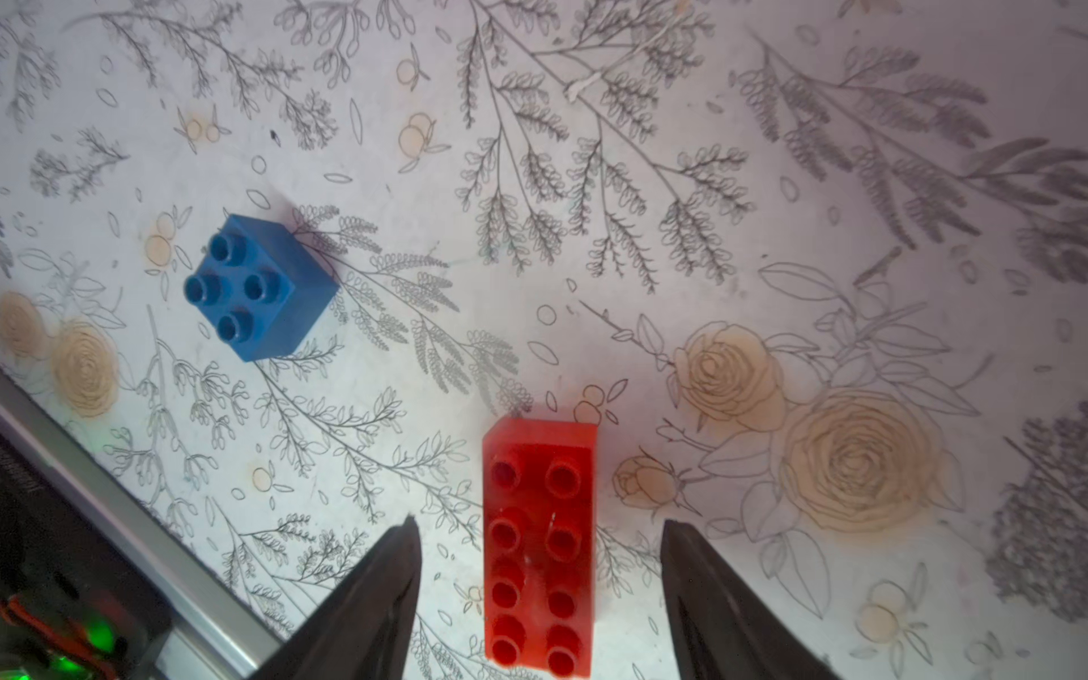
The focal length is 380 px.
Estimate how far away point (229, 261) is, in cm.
11.5
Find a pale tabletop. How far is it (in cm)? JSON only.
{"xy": [766, 148], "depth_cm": 10.4}
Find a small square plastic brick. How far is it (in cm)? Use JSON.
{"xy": [259, 287], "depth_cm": 11.8}
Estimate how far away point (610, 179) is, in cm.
11.2
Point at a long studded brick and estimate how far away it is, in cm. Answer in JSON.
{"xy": [539, 548], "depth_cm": 10.5}
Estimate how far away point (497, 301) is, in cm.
12.2
